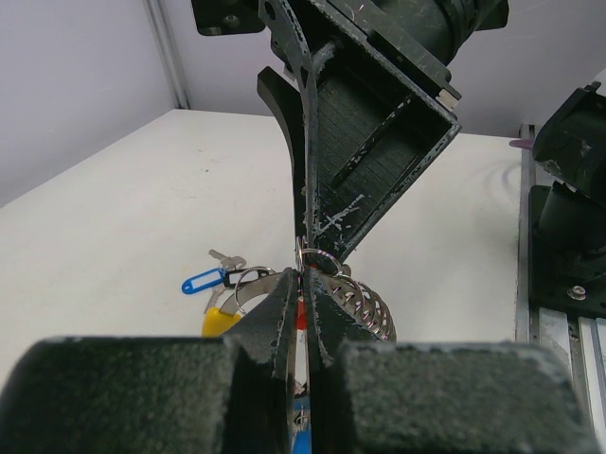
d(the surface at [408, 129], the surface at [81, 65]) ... 71cm
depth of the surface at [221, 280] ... 39cm
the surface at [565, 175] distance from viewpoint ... 32cm
